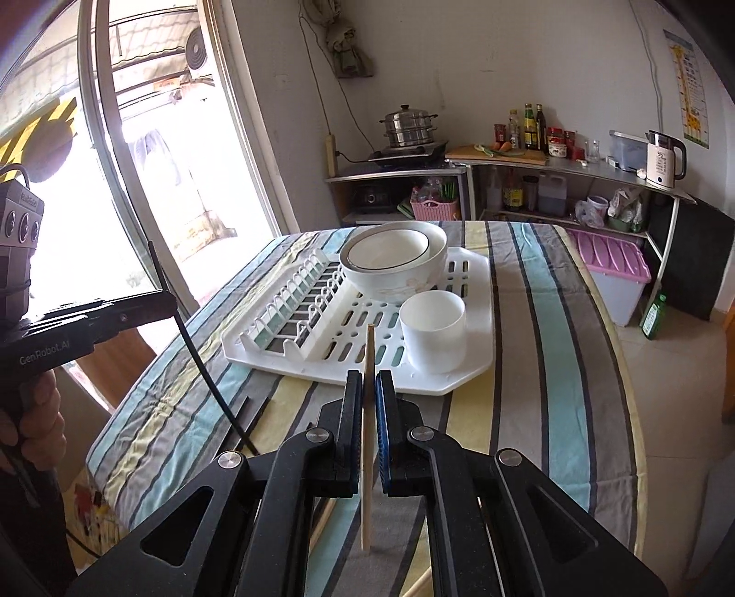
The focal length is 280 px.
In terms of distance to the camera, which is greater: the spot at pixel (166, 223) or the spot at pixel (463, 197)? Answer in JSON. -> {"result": "spot at pixel (166, 223)"}
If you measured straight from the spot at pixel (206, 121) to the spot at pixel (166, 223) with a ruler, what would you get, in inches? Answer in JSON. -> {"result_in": 45}
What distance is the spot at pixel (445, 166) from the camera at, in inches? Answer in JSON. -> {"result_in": 43}
